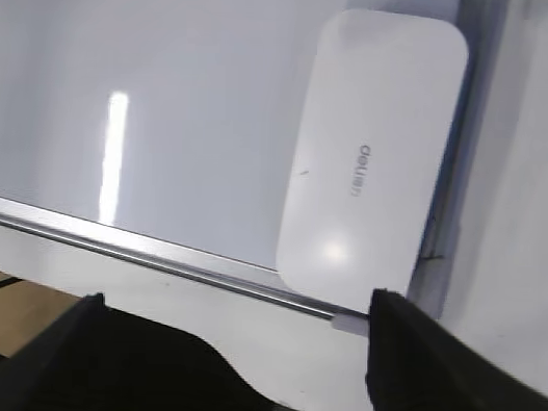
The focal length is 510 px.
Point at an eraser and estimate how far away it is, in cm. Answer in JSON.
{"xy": [368, 163], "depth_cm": 22.4}
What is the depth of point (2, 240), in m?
0.35
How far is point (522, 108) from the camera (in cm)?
23.9
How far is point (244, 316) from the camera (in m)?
0.30
